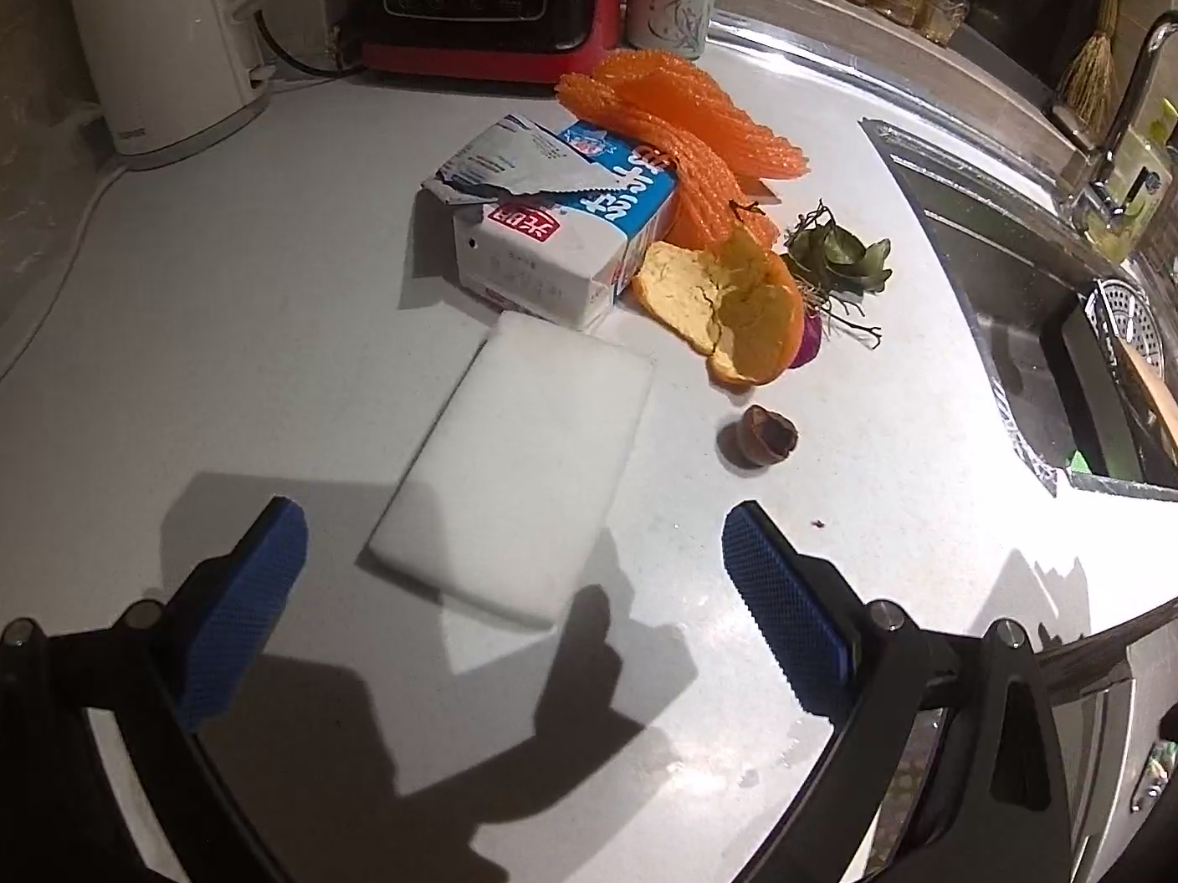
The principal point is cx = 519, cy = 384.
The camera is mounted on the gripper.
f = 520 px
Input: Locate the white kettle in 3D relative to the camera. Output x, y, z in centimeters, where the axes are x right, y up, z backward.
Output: [-23.9, 24.8, -22.0]
